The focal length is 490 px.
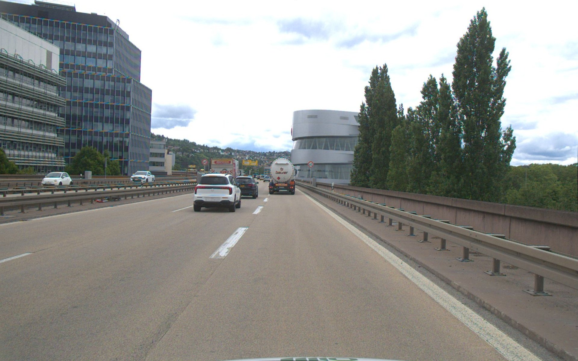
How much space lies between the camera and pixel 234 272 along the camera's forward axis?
8021mm

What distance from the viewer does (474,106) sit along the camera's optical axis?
1568 inches

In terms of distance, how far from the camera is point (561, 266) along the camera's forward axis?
5555mm

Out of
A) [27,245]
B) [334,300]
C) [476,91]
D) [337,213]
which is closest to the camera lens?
[334,300]

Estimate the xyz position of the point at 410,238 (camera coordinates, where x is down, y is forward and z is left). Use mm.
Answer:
(1479, 12450, -2994)

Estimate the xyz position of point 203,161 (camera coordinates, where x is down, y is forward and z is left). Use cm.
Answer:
(-188, 6089, 1125)

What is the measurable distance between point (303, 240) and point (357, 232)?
2702 mm

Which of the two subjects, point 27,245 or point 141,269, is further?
point 27,245

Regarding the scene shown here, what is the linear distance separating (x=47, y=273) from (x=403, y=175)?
181 ft

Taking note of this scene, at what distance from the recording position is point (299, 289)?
269 inches

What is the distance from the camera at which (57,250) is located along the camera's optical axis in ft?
32.9

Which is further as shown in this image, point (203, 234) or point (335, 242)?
point (203, 234)

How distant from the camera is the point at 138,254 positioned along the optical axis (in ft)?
31.6

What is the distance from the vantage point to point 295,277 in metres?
7.65

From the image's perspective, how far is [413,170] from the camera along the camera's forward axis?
170 ft

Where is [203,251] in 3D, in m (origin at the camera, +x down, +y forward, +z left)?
(1.47, 10.13, 1.88)

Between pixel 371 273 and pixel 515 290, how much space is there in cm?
229

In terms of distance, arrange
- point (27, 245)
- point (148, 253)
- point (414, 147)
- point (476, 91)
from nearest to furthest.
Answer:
point (148, 253), point (27, 245), point (476, 91), point (414, 147)

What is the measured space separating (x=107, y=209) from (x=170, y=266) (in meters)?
16.5

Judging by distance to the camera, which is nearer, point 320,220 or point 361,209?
point 320,220

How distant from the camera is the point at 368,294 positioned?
6.58 meters

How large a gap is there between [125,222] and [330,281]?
35.9 feet

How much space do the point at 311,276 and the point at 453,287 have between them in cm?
215
